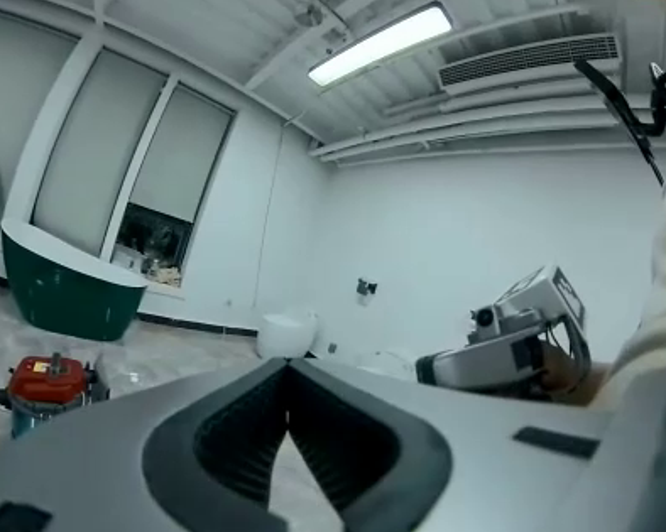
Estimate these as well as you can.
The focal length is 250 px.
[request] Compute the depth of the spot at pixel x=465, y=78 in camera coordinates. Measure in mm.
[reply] ~1529 millimeters.
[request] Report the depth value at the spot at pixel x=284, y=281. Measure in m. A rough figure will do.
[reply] ~3.24 meters.
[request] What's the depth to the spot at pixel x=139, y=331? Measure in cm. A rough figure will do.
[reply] ~192 centimeters.
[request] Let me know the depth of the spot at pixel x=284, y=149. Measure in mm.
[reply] ~2932 millimeters.
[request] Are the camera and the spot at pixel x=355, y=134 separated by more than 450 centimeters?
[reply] No.
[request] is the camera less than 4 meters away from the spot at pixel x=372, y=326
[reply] Yes.
